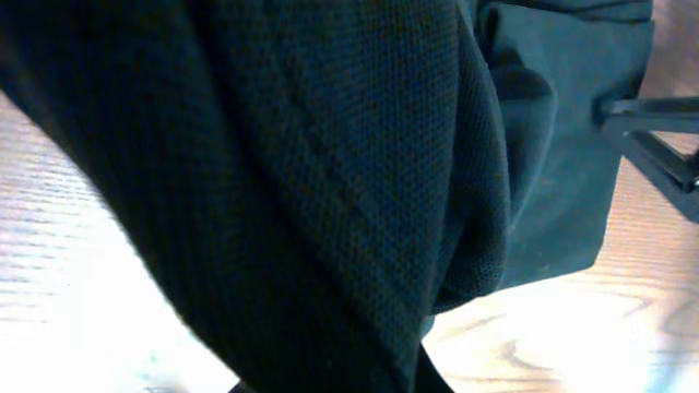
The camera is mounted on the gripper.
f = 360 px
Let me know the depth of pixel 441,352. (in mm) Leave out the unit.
287
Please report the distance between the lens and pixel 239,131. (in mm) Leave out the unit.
64
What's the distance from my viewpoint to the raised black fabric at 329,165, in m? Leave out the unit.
0.067
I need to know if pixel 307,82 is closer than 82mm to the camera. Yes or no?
yes
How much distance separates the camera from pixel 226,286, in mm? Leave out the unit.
65
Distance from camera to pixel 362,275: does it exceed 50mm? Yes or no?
yes
